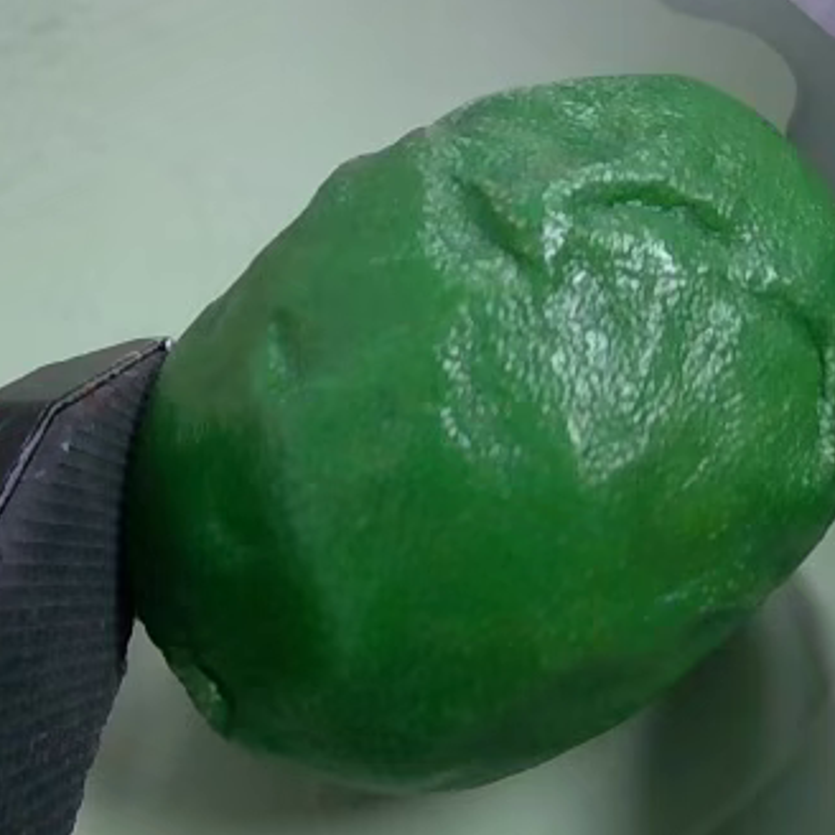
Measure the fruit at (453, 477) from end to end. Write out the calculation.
Physical size ≈ 6.8 cm
Edge pixels: (207, 715), (792, 152)
Apparent size = √((792 - 207)² + (715 - 152)²) = 812 px
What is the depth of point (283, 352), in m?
0.075
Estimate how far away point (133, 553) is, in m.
0.086
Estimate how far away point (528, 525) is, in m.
0.069
